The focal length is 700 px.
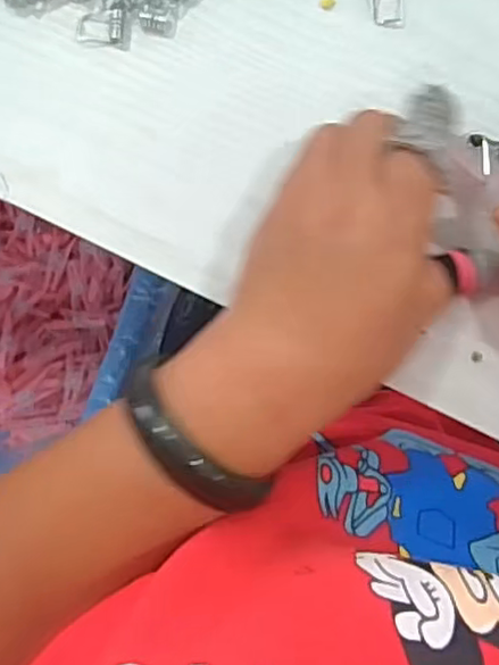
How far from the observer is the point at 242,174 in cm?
31.4

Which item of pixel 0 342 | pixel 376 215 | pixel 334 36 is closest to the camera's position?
pixel 376 215

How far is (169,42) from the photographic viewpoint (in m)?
0.31

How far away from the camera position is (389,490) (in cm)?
35.4

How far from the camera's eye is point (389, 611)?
0.24 m

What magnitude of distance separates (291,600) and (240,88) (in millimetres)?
213

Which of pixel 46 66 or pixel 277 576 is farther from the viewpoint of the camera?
pixel 46 66

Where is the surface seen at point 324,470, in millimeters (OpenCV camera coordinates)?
(37, 64, 343)

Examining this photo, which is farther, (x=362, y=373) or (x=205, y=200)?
(x=205, y=200)

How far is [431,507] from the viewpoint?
35.5cm

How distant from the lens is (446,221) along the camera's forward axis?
0.998 feet

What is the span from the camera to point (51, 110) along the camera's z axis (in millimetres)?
320

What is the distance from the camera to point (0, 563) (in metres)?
0.27

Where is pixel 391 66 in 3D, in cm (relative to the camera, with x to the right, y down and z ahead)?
(6.5, -12.2, 30.2)

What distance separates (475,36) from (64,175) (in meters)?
0.20

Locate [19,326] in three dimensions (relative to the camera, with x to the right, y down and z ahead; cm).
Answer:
(-31.0, -1.3, 98.2)

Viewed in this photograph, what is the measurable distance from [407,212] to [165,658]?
0.16 m

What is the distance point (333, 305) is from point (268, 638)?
0.11 meters

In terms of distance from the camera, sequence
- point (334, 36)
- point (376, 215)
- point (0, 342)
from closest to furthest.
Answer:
point (376, 215), point (334, 36), point (0, 342)

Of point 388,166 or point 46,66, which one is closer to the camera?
point 388,166

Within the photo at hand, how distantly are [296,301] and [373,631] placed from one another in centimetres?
11.0

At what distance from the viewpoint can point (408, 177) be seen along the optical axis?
0.815ft

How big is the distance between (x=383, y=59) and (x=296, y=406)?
0.16 metres
